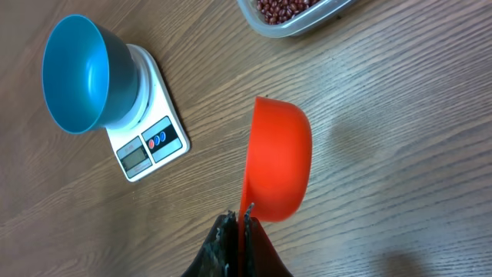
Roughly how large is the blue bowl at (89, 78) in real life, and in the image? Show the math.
Physical size ≈ 16.3 cm
Opposite edges: (67, 16), (104, 125)
Apparent size = √((104 - 67)² + (125 - 16)²) = 115 px
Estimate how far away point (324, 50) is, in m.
0.294
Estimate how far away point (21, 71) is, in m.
0.630
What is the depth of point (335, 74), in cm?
29.0
